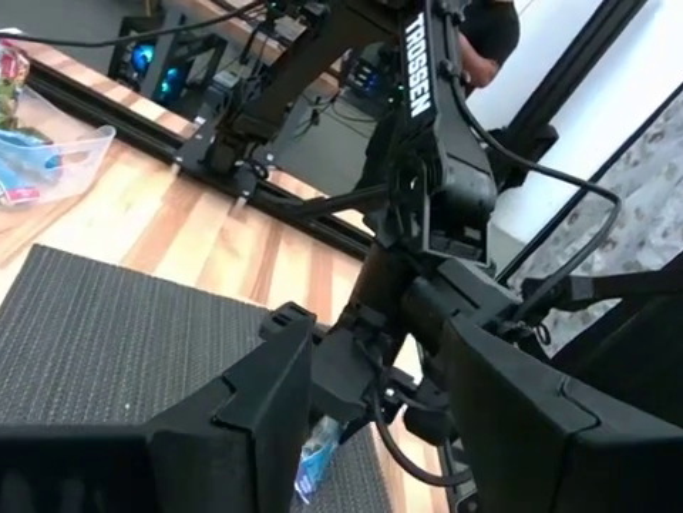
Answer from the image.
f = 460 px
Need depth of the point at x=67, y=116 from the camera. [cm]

63 cm

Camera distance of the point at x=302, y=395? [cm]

9 cm

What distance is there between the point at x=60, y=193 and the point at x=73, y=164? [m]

0.04 m

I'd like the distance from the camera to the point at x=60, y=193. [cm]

51 cm

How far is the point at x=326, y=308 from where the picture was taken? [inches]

24 in

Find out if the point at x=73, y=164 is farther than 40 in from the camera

no

